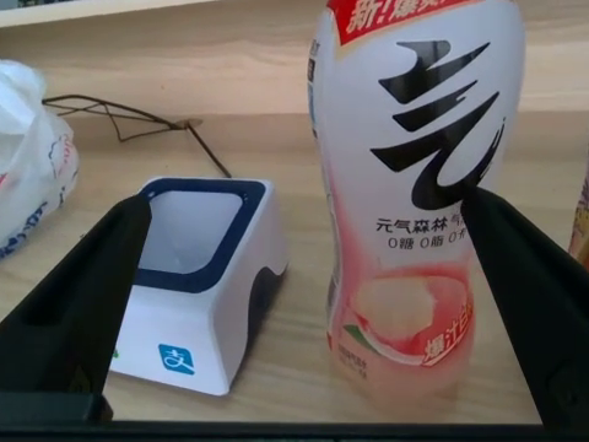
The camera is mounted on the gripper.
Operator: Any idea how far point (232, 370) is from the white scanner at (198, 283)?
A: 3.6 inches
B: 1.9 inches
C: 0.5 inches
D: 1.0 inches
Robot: B
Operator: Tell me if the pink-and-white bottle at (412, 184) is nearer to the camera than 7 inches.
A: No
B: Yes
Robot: B
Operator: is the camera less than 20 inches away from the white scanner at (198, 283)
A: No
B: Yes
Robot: B
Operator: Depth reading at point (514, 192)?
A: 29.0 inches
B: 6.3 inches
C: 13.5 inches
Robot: C
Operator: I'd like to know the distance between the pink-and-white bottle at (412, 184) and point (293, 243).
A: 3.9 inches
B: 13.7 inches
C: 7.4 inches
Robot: C
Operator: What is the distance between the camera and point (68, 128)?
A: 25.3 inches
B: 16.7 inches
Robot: B
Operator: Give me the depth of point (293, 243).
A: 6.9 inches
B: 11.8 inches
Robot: B
